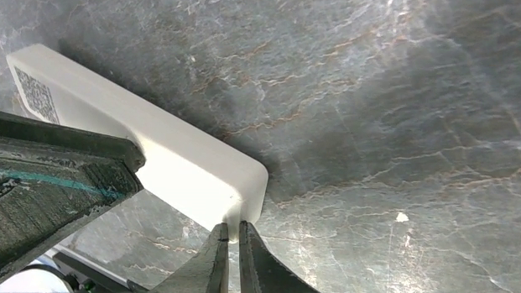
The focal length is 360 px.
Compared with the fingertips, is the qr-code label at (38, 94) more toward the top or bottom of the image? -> Top
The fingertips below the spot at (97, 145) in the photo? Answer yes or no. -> Yes
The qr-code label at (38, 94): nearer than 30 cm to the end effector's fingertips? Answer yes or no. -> Yes
